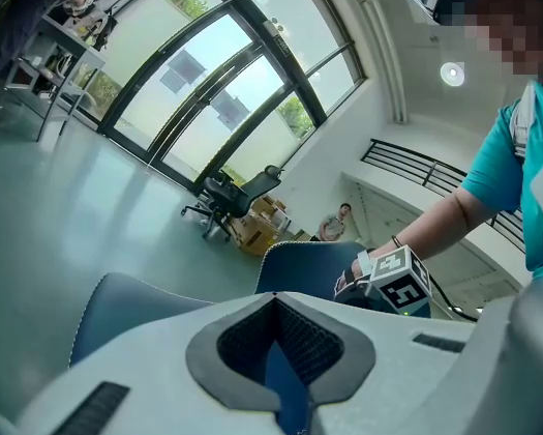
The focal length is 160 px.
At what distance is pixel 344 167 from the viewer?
3340 mm

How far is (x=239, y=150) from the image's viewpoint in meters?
2.389

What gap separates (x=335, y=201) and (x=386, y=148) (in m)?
1.857

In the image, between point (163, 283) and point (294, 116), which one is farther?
point (294, 116)

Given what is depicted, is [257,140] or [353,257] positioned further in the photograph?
[257,140]

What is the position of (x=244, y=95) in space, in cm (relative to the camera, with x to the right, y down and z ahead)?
(-40.9, -181.1, 197.4)

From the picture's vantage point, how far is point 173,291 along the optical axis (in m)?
0.809

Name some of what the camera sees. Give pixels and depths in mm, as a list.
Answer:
- black office chair (230, 197): 1686 mm

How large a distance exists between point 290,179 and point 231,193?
4.469ft

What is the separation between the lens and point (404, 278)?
0.525 ft

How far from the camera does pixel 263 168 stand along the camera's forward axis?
2746 millimetres

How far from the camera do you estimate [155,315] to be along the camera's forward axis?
232 mm

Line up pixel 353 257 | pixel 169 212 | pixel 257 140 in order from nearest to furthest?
pixel 353 257
pixel 169 212
pixel 257 140

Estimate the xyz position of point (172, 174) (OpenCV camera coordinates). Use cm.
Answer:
(-145.7, -62.9, 204.5)

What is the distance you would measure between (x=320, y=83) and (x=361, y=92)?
3.437 ft

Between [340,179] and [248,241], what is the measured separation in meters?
2.679

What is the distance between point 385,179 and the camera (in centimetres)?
270.3

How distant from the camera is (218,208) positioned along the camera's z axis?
188.8 centimetres
